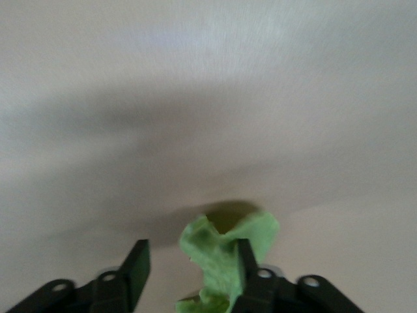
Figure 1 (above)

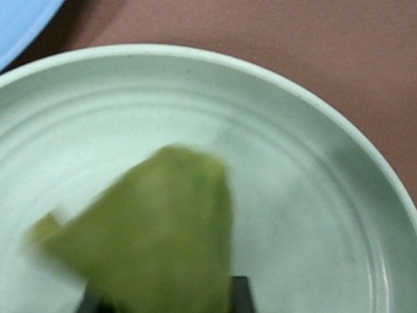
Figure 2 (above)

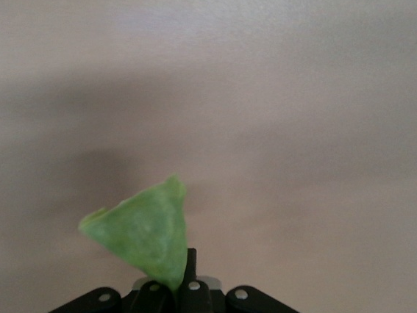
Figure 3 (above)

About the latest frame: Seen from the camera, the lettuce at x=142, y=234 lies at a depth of 12 centimeters.
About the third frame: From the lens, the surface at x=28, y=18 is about 19 centimeters away.
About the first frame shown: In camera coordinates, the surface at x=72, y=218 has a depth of 20 centimeters.
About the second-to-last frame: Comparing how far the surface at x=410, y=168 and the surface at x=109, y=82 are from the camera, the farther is the surface at x=410, y=168.
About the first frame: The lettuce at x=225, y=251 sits 16 centimeters from the camera.
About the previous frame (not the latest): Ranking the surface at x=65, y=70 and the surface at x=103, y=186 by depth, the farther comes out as the surface at x=103, y=186.
